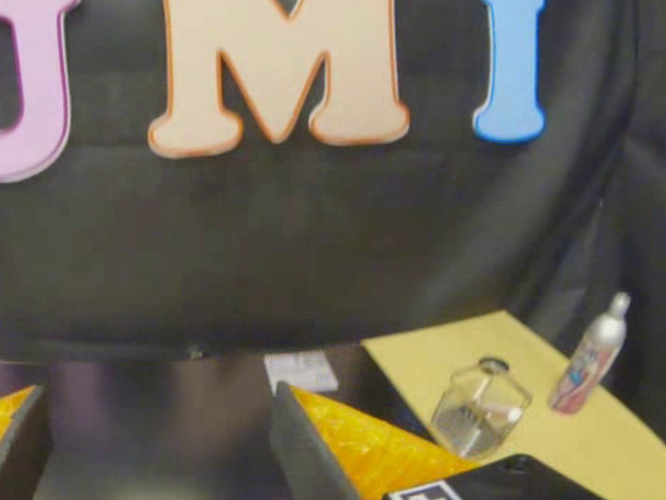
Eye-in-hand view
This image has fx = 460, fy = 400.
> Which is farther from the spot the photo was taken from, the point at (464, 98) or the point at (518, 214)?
the point at (518, 214)
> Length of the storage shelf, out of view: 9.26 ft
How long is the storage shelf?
The storage shelf is 9.26 ft long.
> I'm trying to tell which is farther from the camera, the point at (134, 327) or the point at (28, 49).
the point at (134, 327)
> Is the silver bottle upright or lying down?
Upright
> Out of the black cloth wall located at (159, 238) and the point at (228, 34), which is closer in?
the point at (228, 34)
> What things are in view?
A clear container, a silver and pink bottle, a pale yellow surface, a white paper, a black cloth, large colored letters and orange-faced gripper fingers.
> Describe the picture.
Orange-faced gripper fingers reach in from the bottom edge near a pale yellow surface holding a clear container and a silver bottle, with large pastel letters on a black cloth behind.
